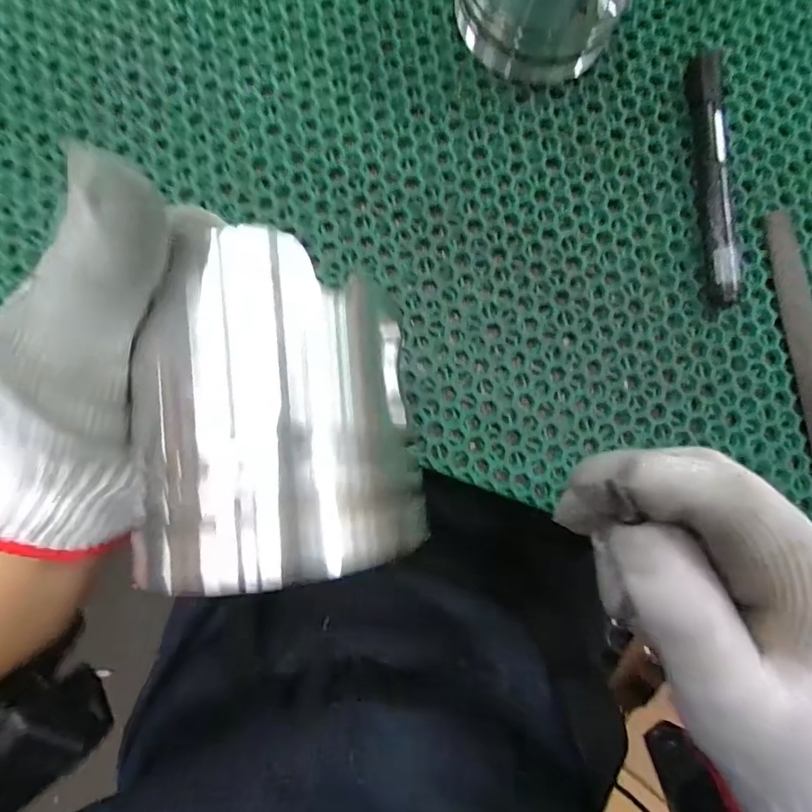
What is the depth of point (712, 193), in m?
0.249
